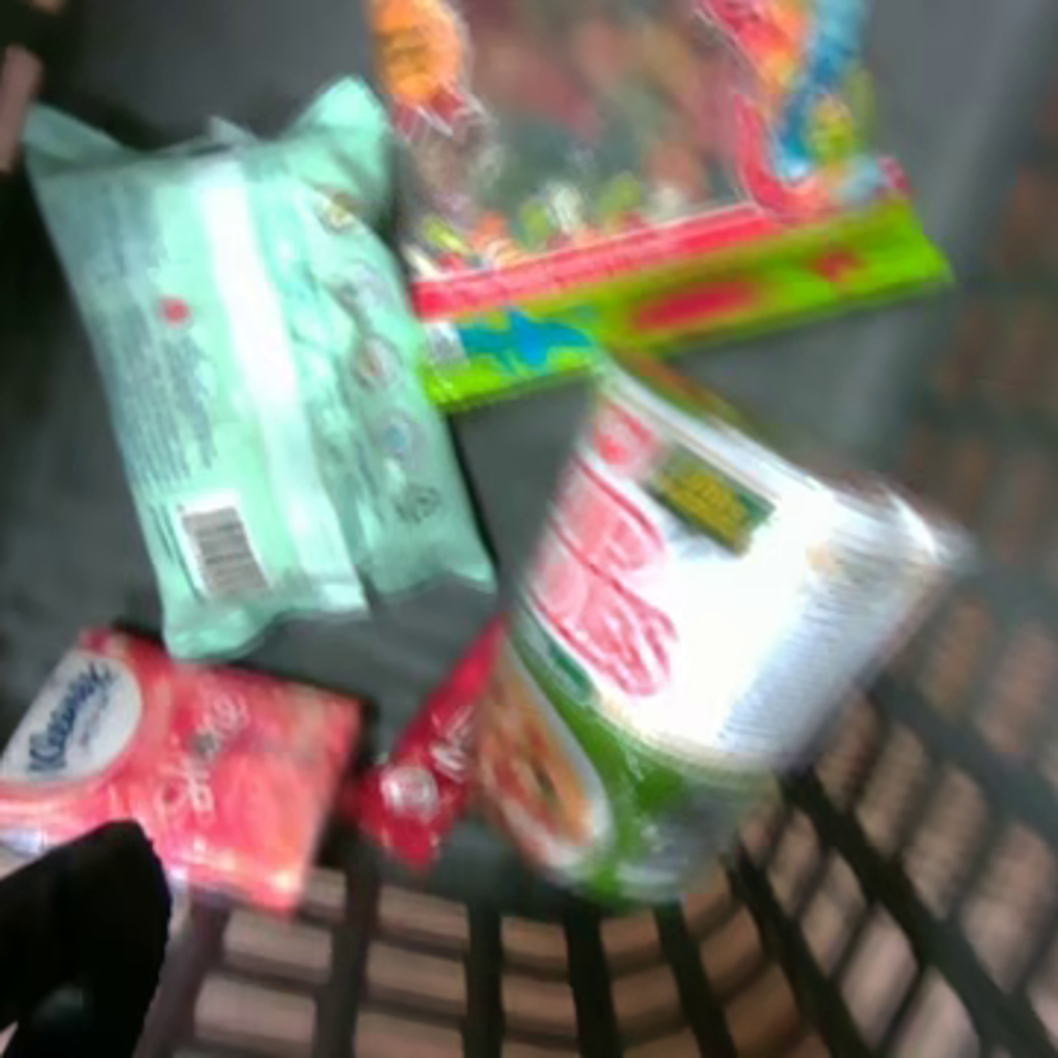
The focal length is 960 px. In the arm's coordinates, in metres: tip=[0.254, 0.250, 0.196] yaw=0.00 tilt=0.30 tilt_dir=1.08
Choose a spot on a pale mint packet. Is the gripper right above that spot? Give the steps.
Pale mint packet: pixel (233, 274)
Where the gripper would land: (565, 589)
Error right in the picture ≈ -0.073 m
Error up in the picture ≈ 0.066 m
Picture right, in the arm's axes = (cos(yaw), sin(yaw)) = (cos(0.00), sin(0.00)) = (1.000, 0.000)
Picture up, in the arm's axes = (-sin(yaw), cos(yaw)) = (0.000, 1.000)
Move = error right · picture right + error up · picture up = -0.073 · (1.000, 0.000) + 0.066 · (0.000, 1.000) = (-0.073, 0.066) m
Target = tip + move = (0.254, 0.250) + (-0.073, 0.066) = (0.181, 0.316) m
Length of the move = √((-0.073)² + 0.066²) = 0.098 m
Lined up (within 0.02 m)? 0.098 ≥ 0.02, so no
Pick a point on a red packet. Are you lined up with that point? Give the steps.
Red packet: pixel (201, 750)
Where the gripper would land: (565, 589)
Error right in the picture ≈ -0.087 m
Error up in the picture ≈ -0.046 m
Picture right, in the arm's axes = (cos(yaw), sin(yaw)) = (cos(0.00), sin(0.00)) = (1.000, 0.000)
Picture up, in the arm's axes = (-sin(yaw), cos(yaw)) = (0.000, 1.000)
Move = error right · picture right + error up · picture up = -0.087 · (1.000, 0.000) + (-0.046) · (0.000, 1.000) = (-0.087, -0.046) m
Target = tip + move = (0.254, 0.250) + (-0.087, -0.046) = (0.167, 0.204) m
Length of the move = √((-0.087)² + (-0.046)²) = 0.098 m
Lined up (within 0.02 m)? 0.098 ≥ 0.02, so no
